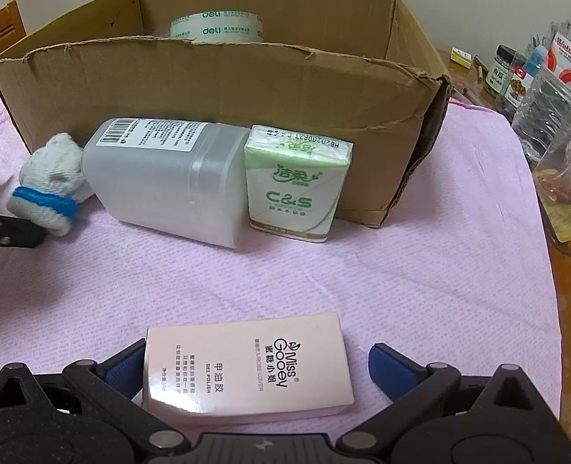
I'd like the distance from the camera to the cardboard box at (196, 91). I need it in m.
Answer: 0.139 m
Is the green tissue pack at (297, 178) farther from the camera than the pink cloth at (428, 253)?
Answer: no
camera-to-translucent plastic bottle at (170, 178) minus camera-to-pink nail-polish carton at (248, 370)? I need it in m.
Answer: 0.027 m
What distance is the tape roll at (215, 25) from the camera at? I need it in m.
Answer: 0.216 m
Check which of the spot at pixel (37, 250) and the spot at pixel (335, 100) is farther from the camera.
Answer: the spot at pixel (37, 250)
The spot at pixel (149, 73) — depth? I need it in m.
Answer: 0.134 m
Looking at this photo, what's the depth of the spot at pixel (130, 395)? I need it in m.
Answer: 0.097 m
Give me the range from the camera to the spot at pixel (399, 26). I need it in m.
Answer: 0.229 m
